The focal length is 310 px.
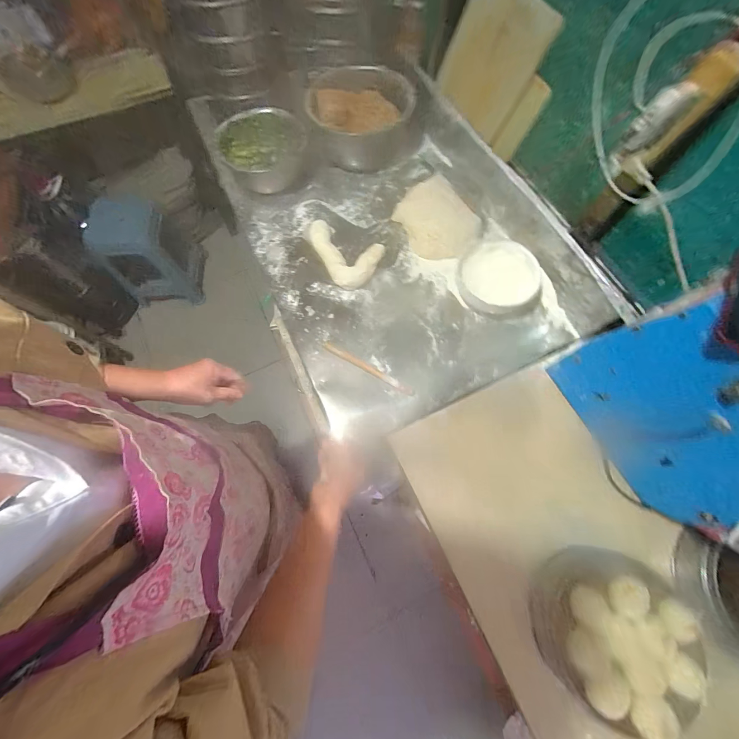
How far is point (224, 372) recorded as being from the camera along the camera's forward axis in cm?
54.8

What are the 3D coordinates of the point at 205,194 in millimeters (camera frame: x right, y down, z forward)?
(-909, -968, 1725)

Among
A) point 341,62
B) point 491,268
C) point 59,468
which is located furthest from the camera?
point 341,62

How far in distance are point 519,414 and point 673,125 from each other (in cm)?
52.4

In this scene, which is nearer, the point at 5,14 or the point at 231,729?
the point at 231,729

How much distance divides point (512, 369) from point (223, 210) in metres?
1.85

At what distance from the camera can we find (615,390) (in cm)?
57.4

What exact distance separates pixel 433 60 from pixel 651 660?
1.54m

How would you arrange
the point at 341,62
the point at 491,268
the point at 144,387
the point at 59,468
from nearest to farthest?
the point at 59,468 → the point at 144,387 → the point at 491,268 → the point at 341,62

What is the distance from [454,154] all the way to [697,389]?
0.81 meters

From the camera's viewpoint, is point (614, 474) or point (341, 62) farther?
point (341, 62)

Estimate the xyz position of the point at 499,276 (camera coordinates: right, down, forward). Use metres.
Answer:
(0.299, -0.214, 0.720)

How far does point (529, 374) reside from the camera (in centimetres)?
70.7

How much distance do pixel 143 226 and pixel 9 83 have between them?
534 millimetres

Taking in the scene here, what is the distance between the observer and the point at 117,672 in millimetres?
172

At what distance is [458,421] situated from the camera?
0.66m

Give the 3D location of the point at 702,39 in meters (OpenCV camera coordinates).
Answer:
(0.453, -0.449, 0.425)

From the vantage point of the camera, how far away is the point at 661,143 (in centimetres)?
50.4

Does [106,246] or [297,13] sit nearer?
[297,13]

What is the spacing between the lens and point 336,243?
822 mm

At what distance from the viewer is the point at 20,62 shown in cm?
106.5

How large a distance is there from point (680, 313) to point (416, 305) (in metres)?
0.46

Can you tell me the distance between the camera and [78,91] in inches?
44.94
